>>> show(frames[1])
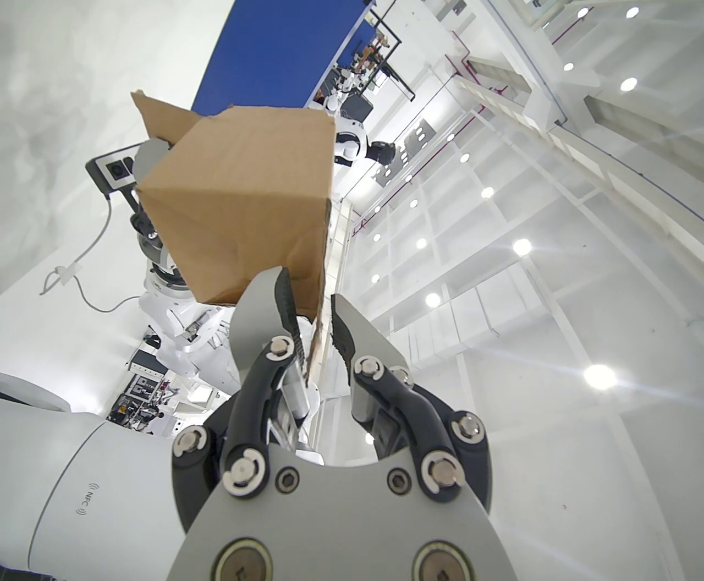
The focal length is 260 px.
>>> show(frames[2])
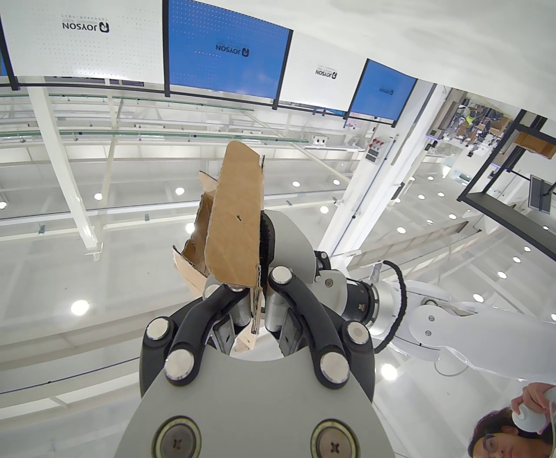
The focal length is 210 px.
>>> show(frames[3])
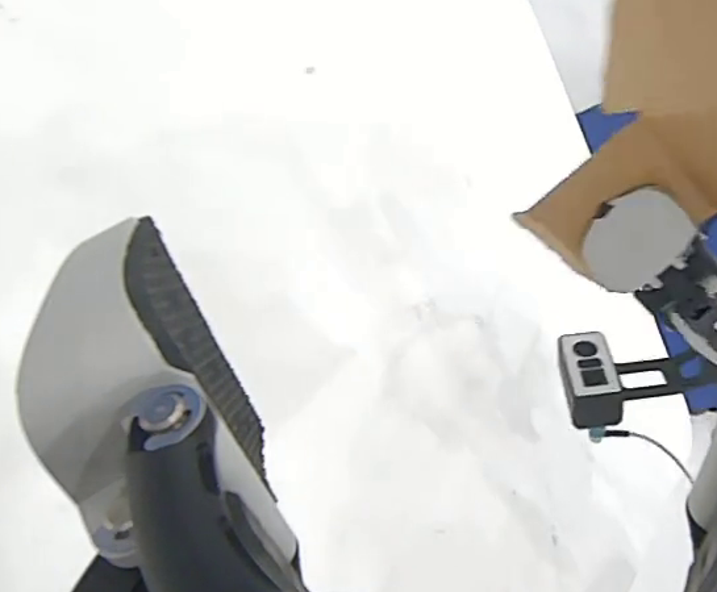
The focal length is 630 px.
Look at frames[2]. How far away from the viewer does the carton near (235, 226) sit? 0.09 meters
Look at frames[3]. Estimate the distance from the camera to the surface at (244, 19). 0.37 meters
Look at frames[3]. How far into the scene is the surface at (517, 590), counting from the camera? 0.40 meters
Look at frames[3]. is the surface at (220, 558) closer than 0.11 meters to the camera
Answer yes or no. yes
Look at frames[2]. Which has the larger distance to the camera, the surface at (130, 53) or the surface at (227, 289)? the surface at (130, 53)
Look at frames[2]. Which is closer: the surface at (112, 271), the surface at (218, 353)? the surface at (218, 353)
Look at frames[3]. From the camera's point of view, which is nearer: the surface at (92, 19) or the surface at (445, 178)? the surface at (92, 19)
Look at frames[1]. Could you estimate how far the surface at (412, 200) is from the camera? 8.14 meters
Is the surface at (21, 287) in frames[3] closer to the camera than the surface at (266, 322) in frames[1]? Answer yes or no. no
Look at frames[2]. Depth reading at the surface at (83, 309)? 2.95 meters
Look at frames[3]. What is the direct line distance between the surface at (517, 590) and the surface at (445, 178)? 0.29 meters
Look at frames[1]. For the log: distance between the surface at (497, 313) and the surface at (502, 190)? 2.90 meters
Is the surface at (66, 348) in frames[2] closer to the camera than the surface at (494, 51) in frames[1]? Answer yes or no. yes
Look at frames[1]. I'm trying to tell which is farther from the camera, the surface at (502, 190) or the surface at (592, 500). the surface at (502, 190)
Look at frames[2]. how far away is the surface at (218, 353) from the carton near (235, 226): 0.05 meters
